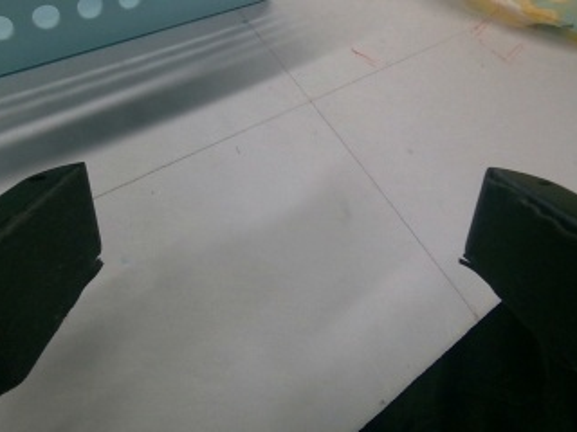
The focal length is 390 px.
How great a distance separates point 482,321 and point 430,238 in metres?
0.035

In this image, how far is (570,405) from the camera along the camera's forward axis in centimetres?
14.2

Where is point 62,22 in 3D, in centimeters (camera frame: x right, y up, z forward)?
(-7.9, 6.7, 12.9)

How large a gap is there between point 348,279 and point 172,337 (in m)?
0.064

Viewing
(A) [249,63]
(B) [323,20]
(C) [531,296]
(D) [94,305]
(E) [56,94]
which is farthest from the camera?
(B) [323,20]

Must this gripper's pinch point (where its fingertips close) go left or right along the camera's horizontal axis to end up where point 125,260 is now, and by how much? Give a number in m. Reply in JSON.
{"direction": "left", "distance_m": 0.048}

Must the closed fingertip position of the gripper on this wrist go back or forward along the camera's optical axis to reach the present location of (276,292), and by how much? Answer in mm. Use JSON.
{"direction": "forward", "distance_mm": 25}

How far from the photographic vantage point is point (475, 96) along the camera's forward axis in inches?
7.87

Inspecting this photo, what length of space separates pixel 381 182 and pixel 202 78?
0.085 meters

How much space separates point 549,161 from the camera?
19.5cm

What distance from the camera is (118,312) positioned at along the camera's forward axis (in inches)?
4.57

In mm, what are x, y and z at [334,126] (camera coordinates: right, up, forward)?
(19, 38, 168)

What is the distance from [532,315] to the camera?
0.078m

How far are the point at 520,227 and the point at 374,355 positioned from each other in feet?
0.237

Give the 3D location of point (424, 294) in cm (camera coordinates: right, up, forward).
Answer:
(5.0, -2.9, 14.8)

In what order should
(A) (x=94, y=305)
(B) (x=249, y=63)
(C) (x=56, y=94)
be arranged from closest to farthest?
(A) (x=94, y=305)
(C) (x=56, y=94)
(B) (x=249, y=63)

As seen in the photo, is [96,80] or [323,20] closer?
[96,80]

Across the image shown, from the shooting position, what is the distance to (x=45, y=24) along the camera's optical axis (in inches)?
4.94

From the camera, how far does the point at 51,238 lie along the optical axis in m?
0.068

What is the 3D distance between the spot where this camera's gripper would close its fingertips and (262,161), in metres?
0.048

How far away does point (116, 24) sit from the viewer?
144 millimetres

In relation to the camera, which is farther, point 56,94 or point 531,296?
point 56,94

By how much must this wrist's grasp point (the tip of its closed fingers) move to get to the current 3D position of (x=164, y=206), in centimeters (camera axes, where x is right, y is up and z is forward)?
(-3.9, -0.1, 2.6)

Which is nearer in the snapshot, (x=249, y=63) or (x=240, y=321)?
(x=240, y=321)

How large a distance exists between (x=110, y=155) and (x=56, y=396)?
0.079 m

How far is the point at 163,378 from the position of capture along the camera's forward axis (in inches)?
4.42

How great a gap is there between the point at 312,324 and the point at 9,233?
96 mm
